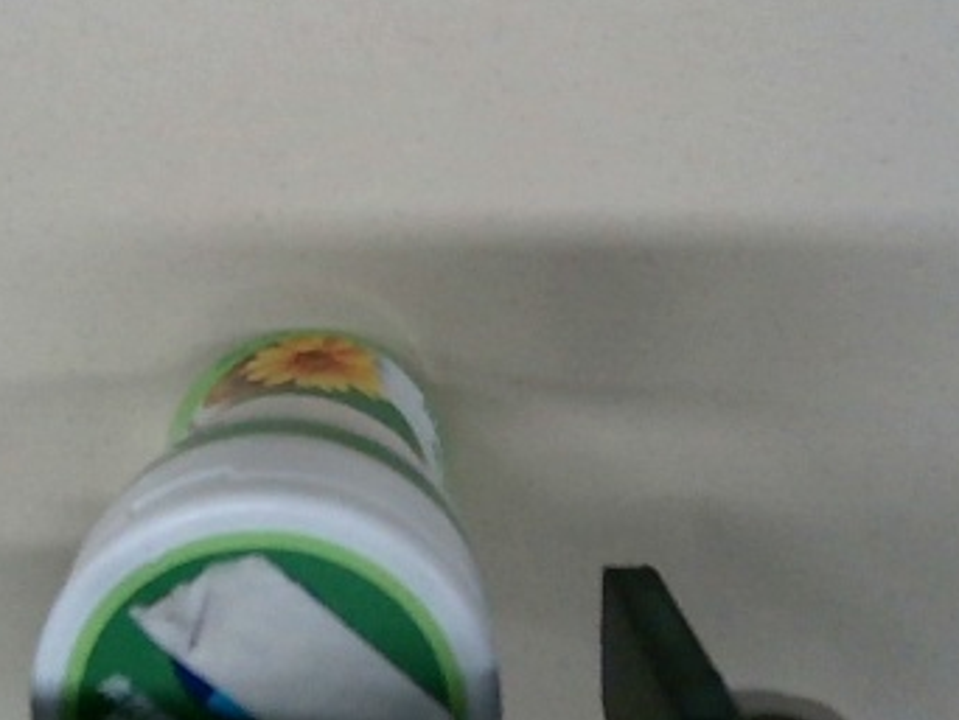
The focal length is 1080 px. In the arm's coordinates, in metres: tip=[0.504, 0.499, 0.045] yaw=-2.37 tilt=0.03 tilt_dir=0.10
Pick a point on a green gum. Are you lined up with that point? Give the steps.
Green gum: pixel (264, 687)
Where the gripper would land: (290, 576)
Gap right in the picture ≈ 0.000 m
Gap up in the picture ≈ 0.006 m (measured in the arm's xy plane; from this camera angle, the point appears below the landing spot)
Picture right, in the arm's axes = (cos(yaw), sin(yaw)) = (cos(-2.37), sin(-2.37)) = (-0.717, -0.697)
Picture up, in the arm's axes = (-sin(yaw), cos(yaw)) = (0.697, -0.717)
Move = gap right × picture right + gap up × picture up = 0.000 × (-0.717, -0.697) + 0.006 × (0.697, -0.717) = (0.004, -0.004) m
Goal = tip + move = (0.504, 0.499) + (0.004, -0.004) = (0.508, 0.495) m
Length of the move = √(0.004² + (-0.004)²) = 0.006 m
Lined up (within 0.02 m)? 0.006 < 0.02, so yes
